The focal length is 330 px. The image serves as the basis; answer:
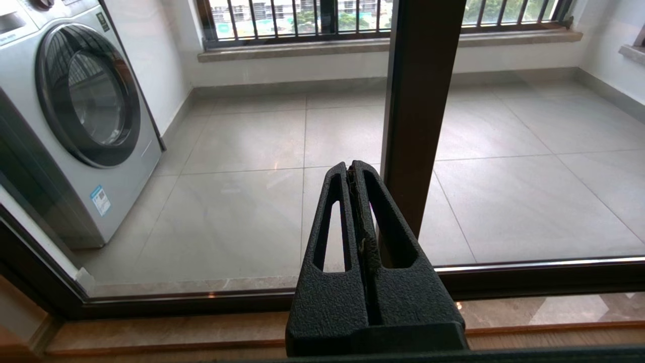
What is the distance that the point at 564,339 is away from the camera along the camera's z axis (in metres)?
0.730

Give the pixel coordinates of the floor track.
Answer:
(150, 303)
